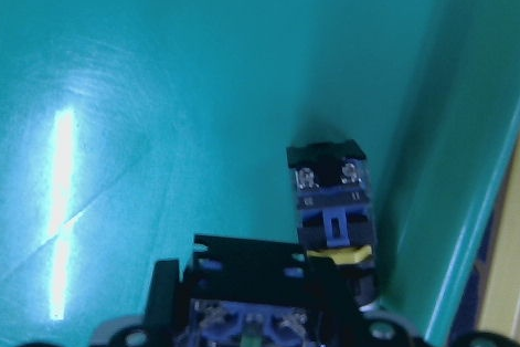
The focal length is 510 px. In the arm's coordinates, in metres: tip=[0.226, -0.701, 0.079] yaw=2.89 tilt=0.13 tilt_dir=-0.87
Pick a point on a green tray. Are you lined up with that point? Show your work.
Green tray: pixel (138, 16)
Spot straight below the gripper: (243, 288)
Gap right in the image: about -0.048 m
Gap up in the image: about 0.095 m
Image right, in the arm's axes = (cos(yaw), sin(yaw)) = (cos(2.89), sin(2.89)) = (-0.969, 0.249)
Image up, in the arm's axes = (-sin(yaw), cos(yaw)) = (-0.249, -0.969)
Move = gap right * image right + gap up * image up = -0.048 * (-0.969, 0.249) + 0.095 * (-0.249, -0.969) = (0.023, -0.104) m
Goal = tip + move = (0.226, -0.701) + (0.023, -0.104) = (0.249, -0.805) m
Distance to move = sqrt(0.023^2 + (-0.104)^2) = 0.107 m
Lined up (within 0.02 m)? 0.107 >= 0.02, so no
